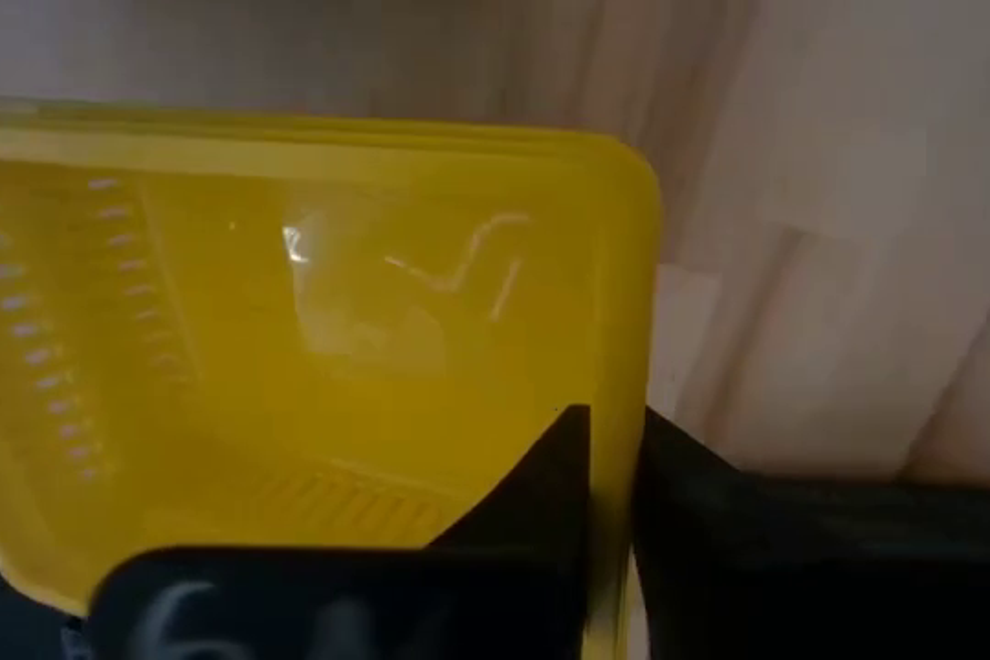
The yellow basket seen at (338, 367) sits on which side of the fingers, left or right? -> Left
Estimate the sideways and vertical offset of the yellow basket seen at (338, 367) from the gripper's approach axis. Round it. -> Left: 3 inches, down: 1 inch
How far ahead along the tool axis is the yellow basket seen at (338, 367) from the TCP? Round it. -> ~3 inches
